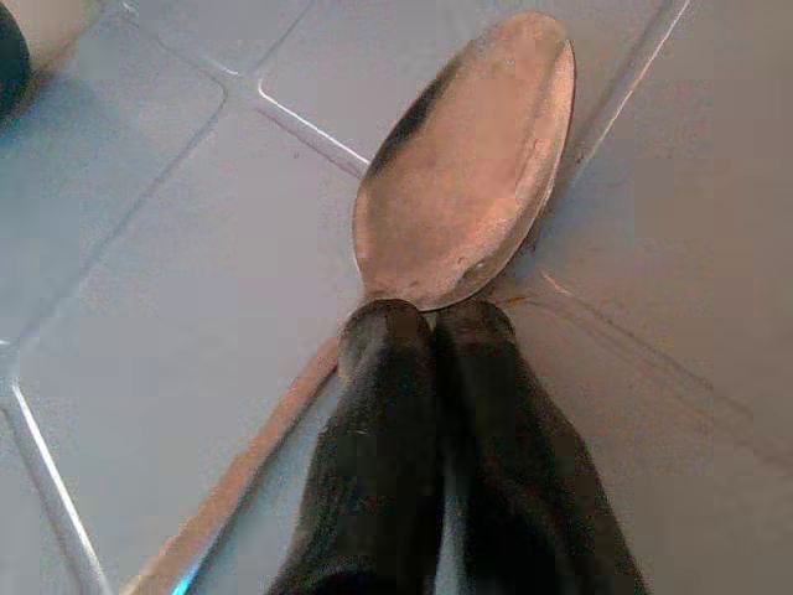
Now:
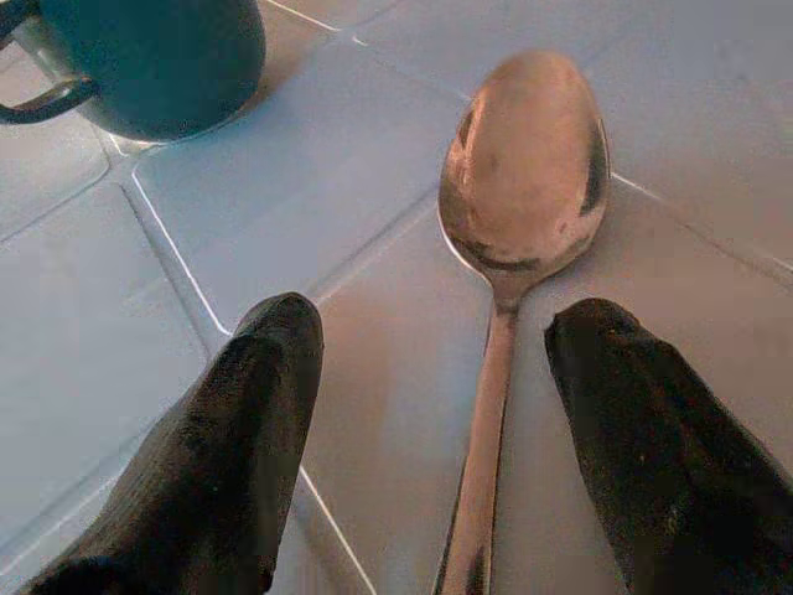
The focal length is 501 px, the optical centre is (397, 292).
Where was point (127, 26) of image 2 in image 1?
out of view
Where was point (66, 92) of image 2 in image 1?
out of view
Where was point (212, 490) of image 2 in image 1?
on the gripper
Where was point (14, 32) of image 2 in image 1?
out of view
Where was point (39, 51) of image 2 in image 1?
out of view
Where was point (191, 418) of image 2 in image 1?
on the gripper
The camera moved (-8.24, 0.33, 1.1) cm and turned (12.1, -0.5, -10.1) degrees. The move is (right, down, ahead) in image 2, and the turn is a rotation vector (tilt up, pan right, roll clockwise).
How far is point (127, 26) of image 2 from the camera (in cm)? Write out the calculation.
Match in image 1: out of view, so can't triangulate
Estimated depth ≈ 15.2 cm
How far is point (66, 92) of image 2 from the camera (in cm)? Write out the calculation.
Match in image 1: out of view, so can't triangulate
Estimated depth ≈ 15.7 cm
